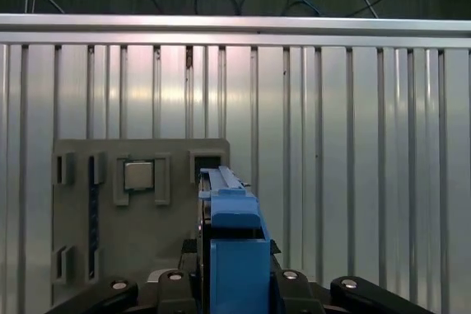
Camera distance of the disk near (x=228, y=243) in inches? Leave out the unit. 4
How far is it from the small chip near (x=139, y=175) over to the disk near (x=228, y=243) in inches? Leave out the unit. 11
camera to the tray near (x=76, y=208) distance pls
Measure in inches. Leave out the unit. 15
